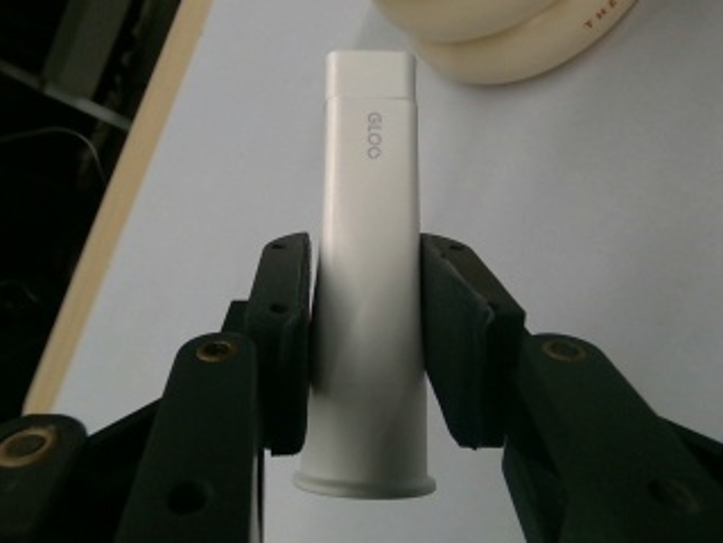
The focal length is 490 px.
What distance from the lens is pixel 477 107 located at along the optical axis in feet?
0.720

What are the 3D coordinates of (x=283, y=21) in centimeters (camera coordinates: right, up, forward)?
(-5.1, 16.3, 31.4)

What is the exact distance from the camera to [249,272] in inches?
11.19

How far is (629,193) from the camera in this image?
178mm

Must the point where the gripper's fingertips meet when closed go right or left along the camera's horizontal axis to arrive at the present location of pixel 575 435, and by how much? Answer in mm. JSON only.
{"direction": "right", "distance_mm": 19}

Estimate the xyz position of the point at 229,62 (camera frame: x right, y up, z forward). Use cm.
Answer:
(-9.5, 14.9, 34.3)

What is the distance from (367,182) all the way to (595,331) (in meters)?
0.125

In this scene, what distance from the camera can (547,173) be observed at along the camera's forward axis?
196 millimetres

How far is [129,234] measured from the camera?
14.79 inches

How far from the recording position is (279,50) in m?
0.311

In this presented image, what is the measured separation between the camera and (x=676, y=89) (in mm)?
176

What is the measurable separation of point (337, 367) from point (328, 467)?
0.057 feet

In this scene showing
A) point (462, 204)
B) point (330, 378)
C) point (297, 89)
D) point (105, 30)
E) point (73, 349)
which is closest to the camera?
point (330, 378)

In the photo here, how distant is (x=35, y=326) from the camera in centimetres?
132.7

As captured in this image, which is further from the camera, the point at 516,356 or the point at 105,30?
the point at 105,30

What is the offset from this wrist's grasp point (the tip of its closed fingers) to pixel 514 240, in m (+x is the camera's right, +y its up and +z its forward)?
(0.057, 0.019, 0.085)

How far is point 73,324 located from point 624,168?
43.3 cm

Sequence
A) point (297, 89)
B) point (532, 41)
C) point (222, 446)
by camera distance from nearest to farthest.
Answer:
point (222, 446)
point (532, 41)
point (297, 89)

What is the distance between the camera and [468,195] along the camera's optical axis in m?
0.213

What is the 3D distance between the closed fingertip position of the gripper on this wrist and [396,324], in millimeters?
31

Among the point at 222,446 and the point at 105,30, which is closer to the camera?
the point at 222,446

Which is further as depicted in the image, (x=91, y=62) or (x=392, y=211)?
(x=91, y=62)

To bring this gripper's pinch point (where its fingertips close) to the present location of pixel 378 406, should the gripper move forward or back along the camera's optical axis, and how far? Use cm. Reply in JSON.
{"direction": "back", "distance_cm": 3.2}

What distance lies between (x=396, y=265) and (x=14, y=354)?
5.002 feet

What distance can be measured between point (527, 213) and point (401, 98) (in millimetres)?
122

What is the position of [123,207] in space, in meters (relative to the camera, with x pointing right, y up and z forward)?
(-0.209, 0.057, 0.415)

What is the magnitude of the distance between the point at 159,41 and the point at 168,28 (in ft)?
0.194
